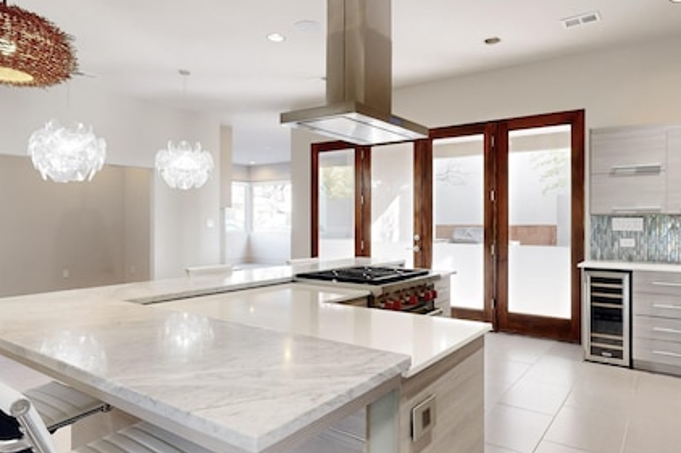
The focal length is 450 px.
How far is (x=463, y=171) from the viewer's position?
526cm

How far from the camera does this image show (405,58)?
15.5 ft

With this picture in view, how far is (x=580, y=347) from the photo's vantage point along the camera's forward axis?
14.2ft

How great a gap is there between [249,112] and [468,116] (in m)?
3.75

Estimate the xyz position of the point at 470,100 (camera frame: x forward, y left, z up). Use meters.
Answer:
(5.16, -1.53, 1.47)

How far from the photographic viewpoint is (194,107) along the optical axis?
23.7 feet

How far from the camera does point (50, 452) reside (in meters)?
1.03

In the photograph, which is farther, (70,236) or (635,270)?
(70,236)

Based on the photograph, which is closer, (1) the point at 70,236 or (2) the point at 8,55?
(2) the point at 8,55

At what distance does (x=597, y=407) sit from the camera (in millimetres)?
2981

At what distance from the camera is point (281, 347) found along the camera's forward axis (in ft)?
4.21

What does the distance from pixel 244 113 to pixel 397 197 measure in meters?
3.19

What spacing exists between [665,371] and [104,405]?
4.01 metres

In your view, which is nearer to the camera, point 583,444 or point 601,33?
point 583,444

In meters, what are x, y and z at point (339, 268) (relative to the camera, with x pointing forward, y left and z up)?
(3.27, -0.01, -0.30)

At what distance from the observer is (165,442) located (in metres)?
1.38

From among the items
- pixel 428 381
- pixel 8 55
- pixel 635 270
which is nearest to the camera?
pixel 428 381

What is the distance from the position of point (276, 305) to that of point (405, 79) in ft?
13.5

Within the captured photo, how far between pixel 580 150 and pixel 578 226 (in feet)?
2.53

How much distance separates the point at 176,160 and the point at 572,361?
15.2ft

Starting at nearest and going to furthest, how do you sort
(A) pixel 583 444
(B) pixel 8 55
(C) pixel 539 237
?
1. (B) pixel 8 55
2. (A) pixel 583 444
3. (C) pixel 539 237

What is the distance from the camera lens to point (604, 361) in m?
3.82

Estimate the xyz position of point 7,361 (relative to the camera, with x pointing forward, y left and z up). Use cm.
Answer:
(437, 293, -120)
